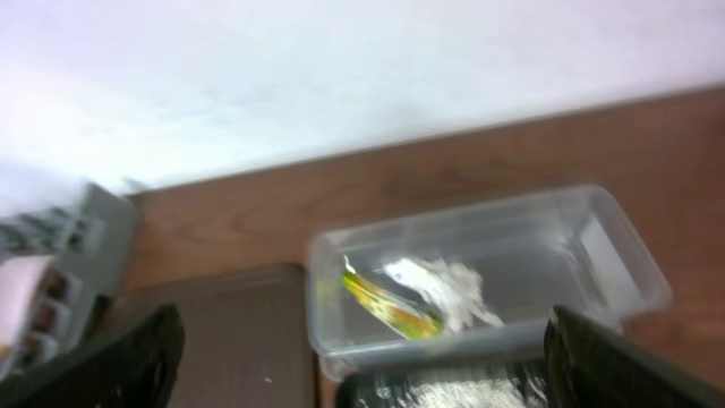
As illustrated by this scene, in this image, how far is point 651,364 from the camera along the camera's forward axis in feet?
0.216

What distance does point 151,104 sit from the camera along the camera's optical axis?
0.508 meters

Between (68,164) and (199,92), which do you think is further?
(68,164)

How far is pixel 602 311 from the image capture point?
397 millimetres

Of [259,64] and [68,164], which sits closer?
[259,64]

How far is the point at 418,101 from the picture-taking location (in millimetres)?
545

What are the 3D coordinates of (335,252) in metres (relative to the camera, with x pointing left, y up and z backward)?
(0.027, -0.058, -0.432)

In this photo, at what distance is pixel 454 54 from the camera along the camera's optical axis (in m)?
0.488

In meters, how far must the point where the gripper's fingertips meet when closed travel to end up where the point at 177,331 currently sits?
0.046

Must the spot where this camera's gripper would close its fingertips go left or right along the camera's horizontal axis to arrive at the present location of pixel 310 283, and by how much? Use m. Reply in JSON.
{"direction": "left", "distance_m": 0.050}

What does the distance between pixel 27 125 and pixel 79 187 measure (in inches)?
5.41

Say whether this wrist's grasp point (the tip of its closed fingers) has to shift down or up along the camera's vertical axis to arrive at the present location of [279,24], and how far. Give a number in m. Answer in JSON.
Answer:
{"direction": "up", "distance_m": 0.246}

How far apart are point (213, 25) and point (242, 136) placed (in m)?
0.174

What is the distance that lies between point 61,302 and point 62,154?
0.243 metres

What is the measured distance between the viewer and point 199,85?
49.0cm

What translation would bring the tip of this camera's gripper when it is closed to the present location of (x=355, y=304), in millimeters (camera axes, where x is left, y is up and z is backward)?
(5, -92, -365)

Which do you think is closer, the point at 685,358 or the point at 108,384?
the point at 108,384

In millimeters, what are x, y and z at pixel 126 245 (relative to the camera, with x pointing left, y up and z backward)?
(365, -67, -572)

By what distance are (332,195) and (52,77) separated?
15.51 inches

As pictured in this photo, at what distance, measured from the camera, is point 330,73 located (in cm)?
49.3

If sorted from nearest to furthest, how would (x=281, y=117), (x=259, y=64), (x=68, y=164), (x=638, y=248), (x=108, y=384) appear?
(x=108, y=384), (x=638, y=248), (x=259, y=64), (x=281, y=117), (x=68, y=164)

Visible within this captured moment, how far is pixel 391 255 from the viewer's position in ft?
1.525

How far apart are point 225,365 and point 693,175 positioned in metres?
0.650

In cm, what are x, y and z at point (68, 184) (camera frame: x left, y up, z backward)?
(49.2, 3.1, -61.5)

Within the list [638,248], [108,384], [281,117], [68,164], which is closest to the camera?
[108,384]

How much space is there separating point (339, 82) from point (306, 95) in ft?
0.167

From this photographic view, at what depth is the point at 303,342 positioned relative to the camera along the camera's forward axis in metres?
0.443
